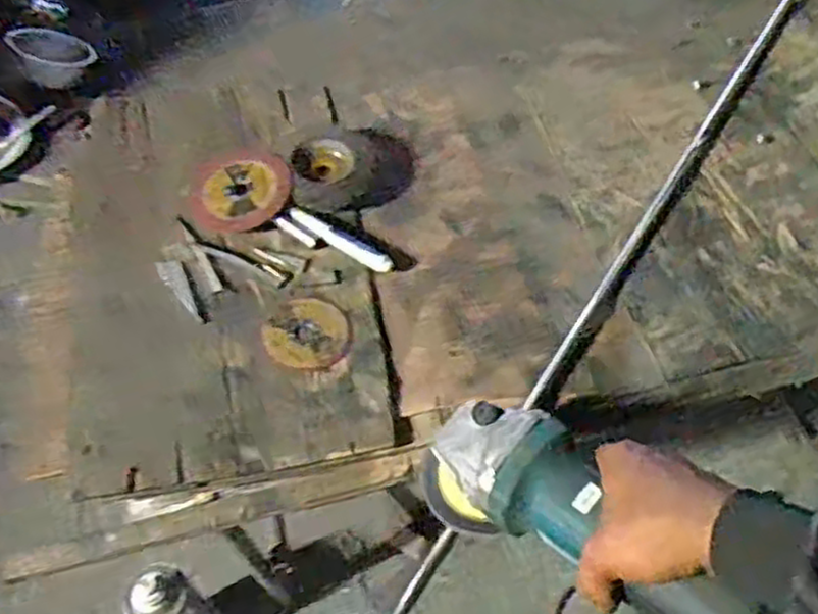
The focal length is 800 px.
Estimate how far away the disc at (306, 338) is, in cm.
65.8
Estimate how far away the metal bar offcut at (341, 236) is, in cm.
70.7
